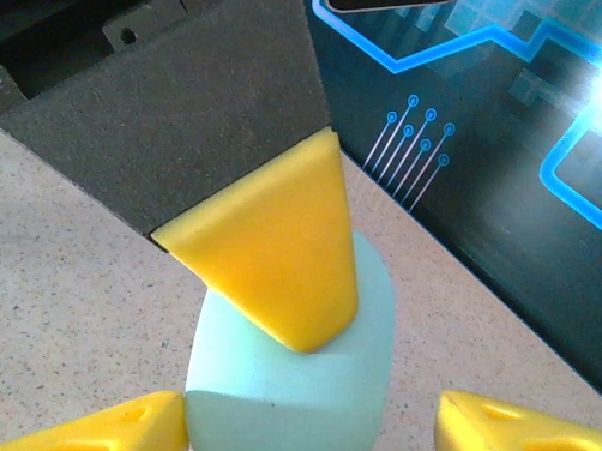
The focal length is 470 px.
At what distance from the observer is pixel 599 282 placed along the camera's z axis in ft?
1.78

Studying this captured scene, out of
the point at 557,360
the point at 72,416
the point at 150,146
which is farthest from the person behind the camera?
the point at 557,360

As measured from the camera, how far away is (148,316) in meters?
0.40

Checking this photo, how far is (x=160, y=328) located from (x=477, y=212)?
1.487ft

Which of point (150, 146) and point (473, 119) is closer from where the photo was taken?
point (150, 146)

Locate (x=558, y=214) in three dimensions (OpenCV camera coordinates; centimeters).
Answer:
(31.4, -1.4, 56.7)

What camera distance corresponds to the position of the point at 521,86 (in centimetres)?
57.8

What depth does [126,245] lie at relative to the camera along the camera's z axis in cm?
44.8

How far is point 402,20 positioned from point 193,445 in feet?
2.31

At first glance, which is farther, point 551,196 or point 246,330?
point 551,196

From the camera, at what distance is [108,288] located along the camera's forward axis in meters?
0.40

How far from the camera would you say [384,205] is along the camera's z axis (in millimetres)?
683

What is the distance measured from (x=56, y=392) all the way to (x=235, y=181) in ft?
1.06

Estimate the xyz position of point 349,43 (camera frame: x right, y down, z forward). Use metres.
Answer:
(0.078, -0.291, 0.760)

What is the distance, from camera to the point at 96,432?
72mm

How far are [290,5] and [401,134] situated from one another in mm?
677

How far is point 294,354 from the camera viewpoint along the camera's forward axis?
90 millimetres

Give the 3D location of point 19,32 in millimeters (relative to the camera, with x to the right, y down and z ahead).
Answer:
(-41, -28, 70)

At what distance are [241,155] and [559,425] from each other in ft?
0.21

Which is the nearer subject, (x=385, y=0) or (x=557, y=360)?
(x=385, y=0)

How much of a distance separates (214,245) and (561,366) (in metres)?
0.60

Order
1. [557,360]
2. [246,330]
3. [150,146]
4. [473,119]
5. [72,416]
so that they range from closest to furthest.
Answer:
[150,146], [246,330], [72,416], [557,360], [473,119]

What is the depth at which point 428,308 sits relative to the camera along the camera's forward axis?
0.54 meters
